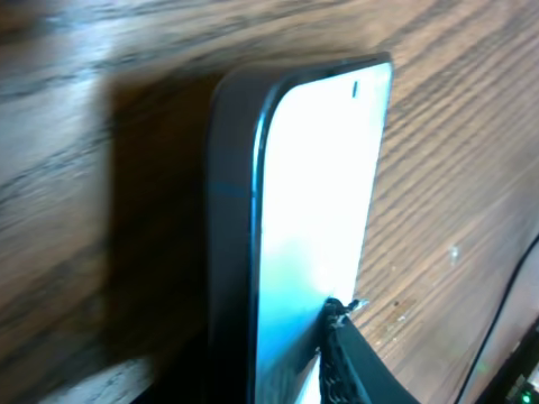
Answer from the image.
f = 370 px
Lateral shift needed to align the end effector with the phone at column 300, row 113 in inches?

0.3 right

